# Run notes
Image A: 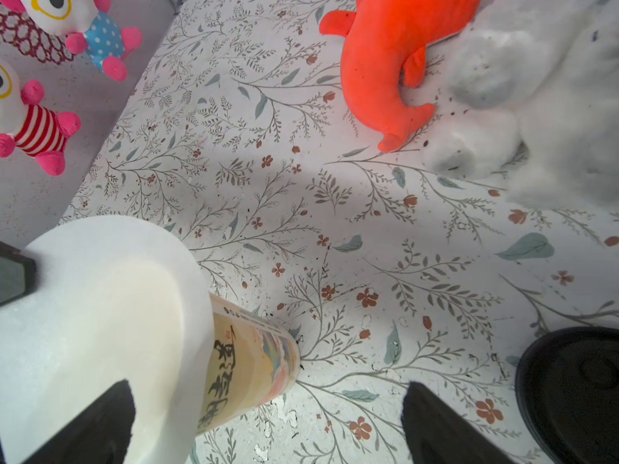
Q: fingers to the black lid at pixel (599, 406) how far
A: around 21.1cm
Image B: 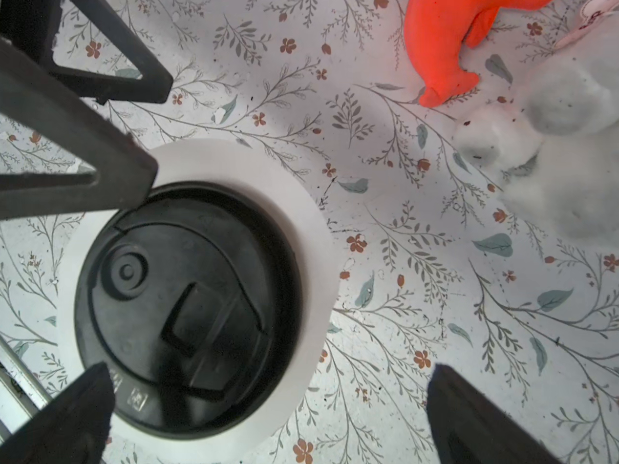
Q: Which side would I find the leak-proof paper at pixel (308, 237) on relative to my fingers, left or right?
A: right
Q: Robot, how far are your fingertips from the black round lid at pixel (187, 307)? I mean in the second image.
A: around 4.1cm
